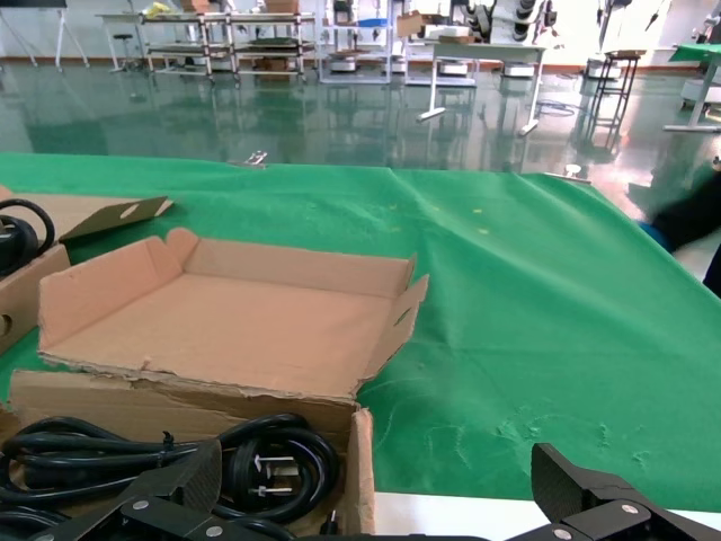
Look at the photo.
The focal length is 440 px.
Q: Tell me how much more distant the spot at pixel (64, 29) is than the spot at pixel (632, 266).
a. 294.3 cm b. 186.5 cm c. 464.4 cm d. 732.9 cm
A: c.
Q: What's farther from the viewpoint: the spot at pixel (434, 388) or the spot at pixel (126, 49)?
a. the spot at pixel (126, 49) b. the spot at pixel (434, 388)
A: a.
Q: I'd like the distance from the camera to the spot at pixel (346, 33).
a. 775.3 cm b. 1272.5 cm c. 472.3 cm
A: c.
Q: Is the spot at pixel (331, 459) more distant from the camera than 32 cm?
a. No b. Yes
A: a.
Q: For the log: distance between the spot at pixel (126, 49) and the spot at pixel (434, 388)?
a. 619.8 cm b. 291.6 cm c. 64.6 cm d. 137.2 cm
A: a.
